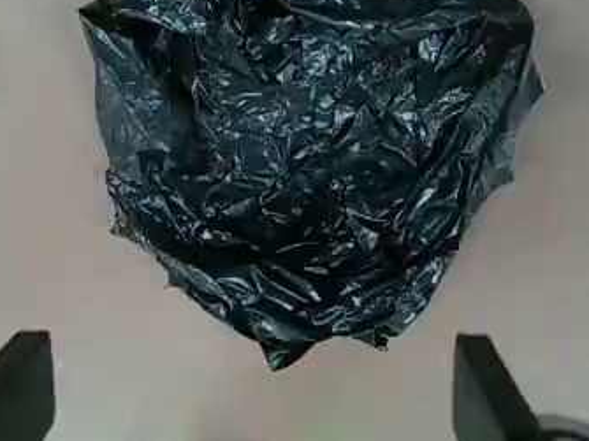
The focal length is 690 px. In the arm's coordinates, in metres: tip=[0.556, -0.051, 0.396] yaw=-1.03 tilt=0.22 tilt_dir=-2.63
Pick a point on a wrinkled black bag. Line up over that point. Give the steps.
Wrinkled black bag: at (315, 97)
Going straight down, the gripper lands at: (293, 19)
Offset right in the picture ≈ 0.016 m
Offset up in the picture ≈ -0.066 m
Picture right, in the arm's axes = (cos(yaw), sin(yaw)) = (cos(-1.03), sin(-1.03)) = (0.515, -0.857)
Picture up, in the arm's axes = (-sin(yaw), cos(yaw)) = (0.857, 0.515)
Move = offset right × picture right + offset up × picture up = 0.016 × (0.515, -0.857) + (-0.066) × (0.857, 0.515) = (-0.048, -0.048) m
Goal = tip + move = (0.556, -0.051) + (-0.048, -0.048) = (0.508, -0.099) m
Length of the move = √((-0.048)² + (-0.048)²) = 0.068 m
Lined up to begin with (within 0.02 m)? 0.068 ≥ 0.02, so no
